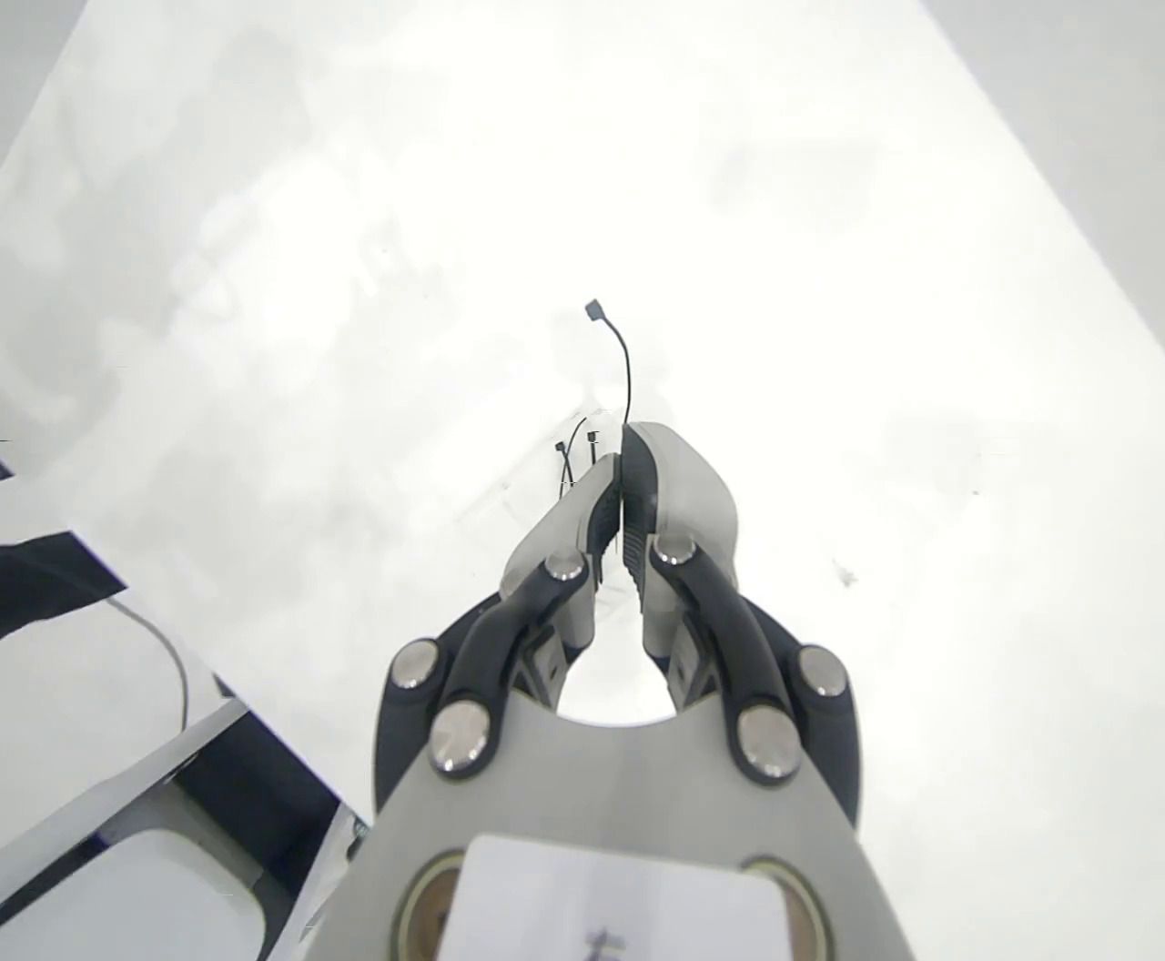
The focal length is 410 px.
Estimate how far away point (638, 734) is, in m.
0.059
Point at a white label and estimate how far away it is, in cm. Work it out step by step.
Position in the image: (528, 899)
Edges: (454, 897), (782, 897)
Apparent span = 782 - 454 = 328 px
Actual span ~ 3.5 cm
Depth = focal length * actual span / apparent span = 410 * 3.5 / 328 = 4.4 cm
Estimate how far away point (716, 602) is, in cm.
7.7
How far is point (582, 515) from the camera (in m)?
0.100
